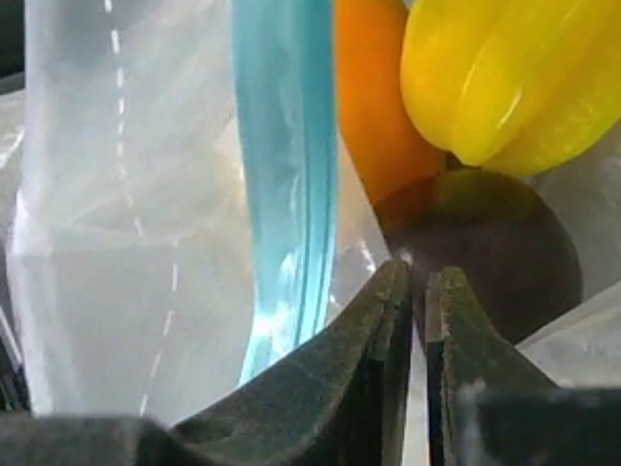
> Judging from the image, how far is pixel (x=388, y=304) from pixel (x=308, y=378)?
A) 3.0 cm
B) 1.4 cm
A
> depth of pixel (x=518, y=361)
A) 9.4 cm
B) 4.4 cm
A
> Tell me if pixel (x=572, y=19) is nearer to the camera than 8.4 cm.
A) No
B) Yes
A
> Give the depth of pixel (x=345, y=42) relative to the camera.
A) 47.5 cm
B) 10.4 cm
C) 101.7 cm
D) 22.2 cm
D
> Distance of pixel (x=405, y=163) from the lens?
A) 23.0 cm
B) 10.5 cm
A
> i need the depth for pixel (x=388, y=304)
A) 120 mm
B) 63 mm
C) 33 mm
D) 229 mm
A
